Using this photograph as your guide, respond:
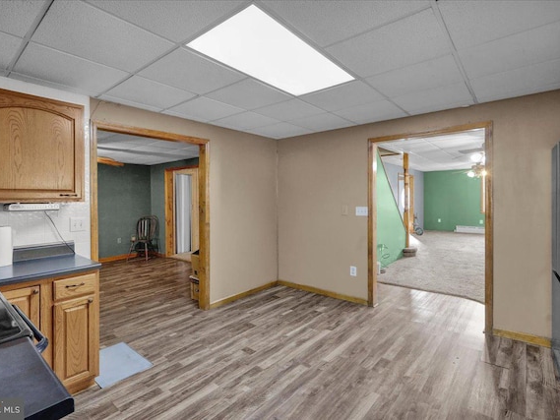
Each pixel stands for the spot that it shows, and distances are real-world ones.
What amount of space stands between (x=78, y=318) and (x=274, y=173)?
3344 mm

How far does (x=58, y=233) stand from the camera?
263 centimetres

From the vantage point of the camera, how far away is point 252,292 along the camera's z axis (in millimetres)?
4521

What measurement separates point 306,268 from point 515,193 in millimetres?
2682

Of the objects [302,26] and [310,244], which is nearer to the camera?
[302,26]

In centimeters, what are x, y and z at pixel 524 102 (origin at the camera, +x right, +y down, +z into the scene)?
(231, -102, 300)

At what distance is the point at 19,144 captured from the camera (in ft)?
7.04

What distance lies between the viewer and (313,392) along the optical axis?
7.35 ft

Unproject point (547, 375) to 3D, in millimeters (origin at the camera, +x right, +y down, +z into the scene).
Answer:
(2079, 1286, 2466)

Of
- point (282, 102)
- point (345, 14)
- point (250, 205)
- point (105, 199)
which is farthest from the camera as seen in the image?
point (105, 199)

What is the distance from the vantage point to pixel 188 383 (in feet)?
7.65

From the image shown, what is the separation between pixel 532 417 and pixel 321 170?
3.26 m

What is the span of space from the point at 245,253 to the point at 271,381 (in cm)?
222

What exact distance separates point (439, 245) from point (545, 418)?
732 cm

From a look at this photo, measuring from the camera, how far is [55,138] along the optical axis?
2.32 meters

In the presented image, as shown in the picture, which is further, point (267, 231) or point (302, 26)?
point (267, 231)

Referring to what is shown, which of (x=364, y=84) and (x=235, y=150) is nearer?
(x=364, y=84)

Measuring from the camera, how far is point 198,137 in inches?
149

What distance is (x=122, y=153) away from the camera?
5.89m

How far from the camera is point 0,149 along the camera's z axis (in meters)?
2.07

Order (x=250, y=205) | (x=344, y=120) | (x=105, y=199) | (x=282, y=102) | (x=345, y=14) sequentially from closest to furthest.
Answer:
(x=345, y=14), (x=282, y=102), (x=344, y=120), (x=250, y=205), (x=105, y=199)

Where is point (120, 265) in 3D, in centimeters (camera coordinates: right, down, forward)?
(-339, 117, 646)

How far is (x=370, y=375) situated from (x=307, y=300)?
1.83 metres
